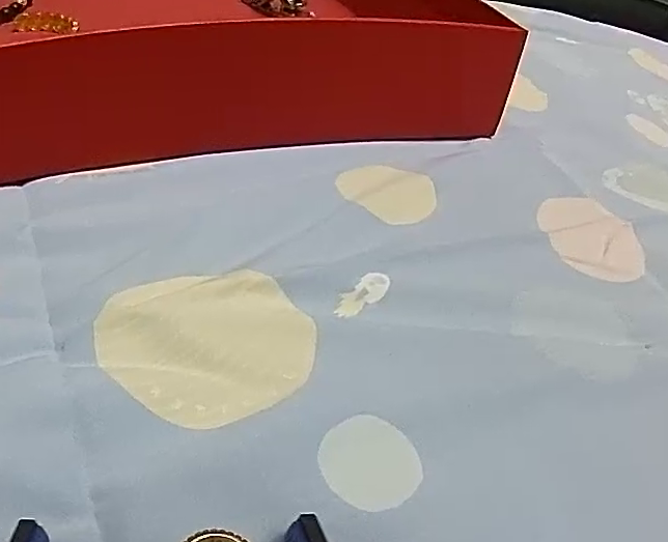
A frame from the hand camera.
Operator: How far off is the surface at <634, 26> from the red tray seen at <169, 119>? Report lengths in centimeters. Just the number.
Robot: 117.5
Operator: Give me the range from the camera to the red tray seen at <169, 119>. Report lengths in centimeters. Just the number.
Robot: 19.6
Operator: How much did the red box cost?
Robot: Can't tell from the photo
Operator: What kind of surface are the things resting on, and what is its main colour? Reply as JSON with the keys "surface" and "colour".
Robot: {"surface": "patterned cloth", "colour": "light blue"}
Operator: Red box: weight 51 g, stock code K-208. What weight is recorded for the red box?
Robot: The recorded weight of the red box is 51 g.
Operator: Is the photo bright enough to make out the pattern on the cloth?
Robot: Yes, the lighting is bright enough to see the pattern on the cloth clearly.
